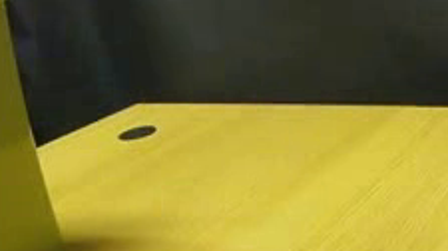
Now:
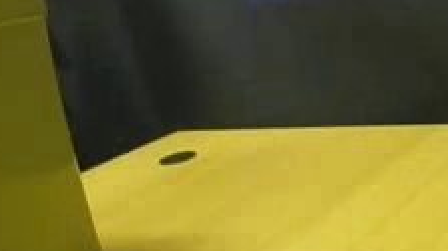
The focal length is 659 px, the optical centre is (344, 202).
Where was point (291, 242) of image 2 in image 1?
[252, 227]
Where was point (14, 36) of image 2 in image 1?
out of view
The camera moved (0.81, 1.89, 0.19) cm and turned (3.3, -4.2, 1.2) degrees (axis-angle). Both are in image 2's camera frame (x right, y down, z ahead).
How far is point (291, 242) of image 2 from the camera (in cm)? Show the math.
Match in image 1: (252, 227)
Lens distortion: too large to triangulate
Depth ≈ 54.6 cm
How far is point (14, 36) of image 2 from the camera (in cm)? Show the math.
Match in image 1: out of view, so can't triangulate
Depth ≈ 40.9 cm
